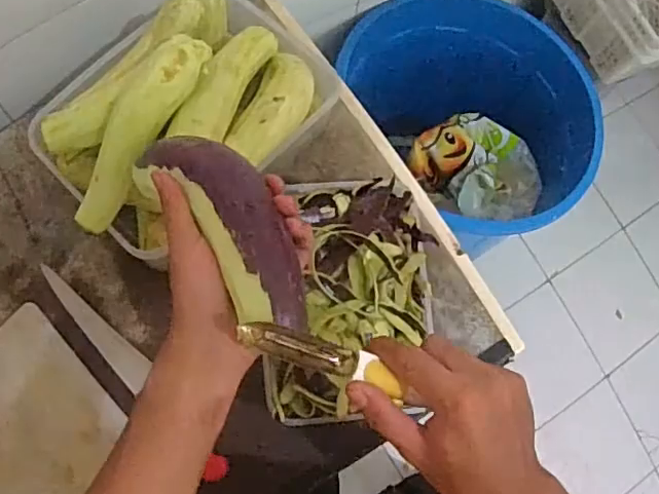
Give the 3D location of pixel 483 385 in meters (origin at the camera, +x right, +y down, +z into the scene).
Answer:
(0.092, 0.080, 0.359)

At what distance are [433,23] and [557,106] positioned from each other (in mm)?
285

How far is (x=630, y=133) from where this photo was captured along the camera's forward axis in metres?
1.63

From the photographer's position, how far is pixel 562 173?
116.4 cm

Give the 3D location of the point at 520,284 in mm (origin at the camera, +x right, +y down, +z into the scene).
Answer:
(460, 84, 1472)

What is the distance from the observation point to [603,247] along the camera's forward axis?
1534mm

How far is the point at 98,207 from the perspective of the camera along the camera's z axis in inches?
21.05

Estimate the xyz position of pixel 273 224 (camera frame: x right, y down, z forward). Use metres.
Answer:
(-0.035, -0.014, 0.400)

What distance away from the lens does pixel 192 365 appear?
1.258 ft

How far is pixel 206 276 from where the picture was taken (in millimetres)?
394

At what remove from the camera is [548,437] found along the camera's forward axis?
1.40 meters

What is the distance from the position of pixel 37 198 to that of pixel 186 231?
0.36 meters

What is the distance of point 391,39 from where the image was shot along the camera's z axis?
113.6 cm

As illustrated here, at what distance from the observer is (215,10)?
65.1cm
